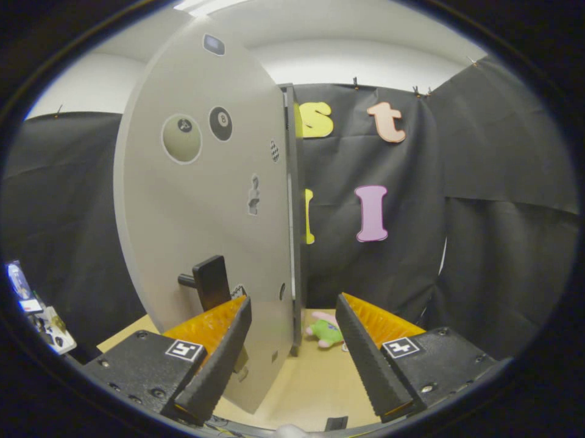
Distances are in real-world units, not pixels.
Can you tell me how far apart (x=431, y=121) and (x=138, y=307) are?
2220 mm

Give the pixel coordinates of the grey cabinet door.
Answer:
(195,201)

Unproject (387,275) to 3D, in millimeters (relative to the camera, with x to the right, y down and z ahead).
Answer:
(510, 347, 923)

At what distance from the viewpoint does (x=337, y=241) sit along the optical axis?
930mm

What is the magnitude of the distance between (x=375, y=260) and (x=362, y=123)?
807mm

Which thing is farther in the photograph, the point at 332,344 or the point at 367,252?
the point at 367,252

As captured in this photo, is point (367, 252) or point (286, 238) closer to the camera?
point (286, 238)

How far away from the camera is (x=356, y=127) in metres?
0.843

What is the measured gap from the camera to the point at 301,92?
0.870 meters

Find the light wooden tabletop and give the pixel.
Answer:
[312,383]

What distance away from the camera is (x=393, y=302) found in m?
0.940

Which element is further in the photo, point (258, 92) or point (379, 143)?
point (379, 143)

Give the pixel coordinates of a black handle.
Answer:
[210,281]

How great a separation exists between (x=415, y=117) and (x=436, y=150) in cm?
23.9

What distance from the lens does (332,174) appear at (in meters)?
0.894

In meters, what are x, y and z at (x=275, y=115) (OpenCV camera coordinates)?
(-0.033, -0.238, 0.341)

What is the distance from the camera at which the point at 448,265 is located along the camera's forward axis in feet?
2.446

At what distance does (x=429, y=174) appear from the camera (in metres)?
0.803

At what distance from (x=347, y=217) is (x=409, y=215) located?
329mm

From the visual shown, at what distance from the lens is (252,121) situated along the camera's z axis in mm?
260
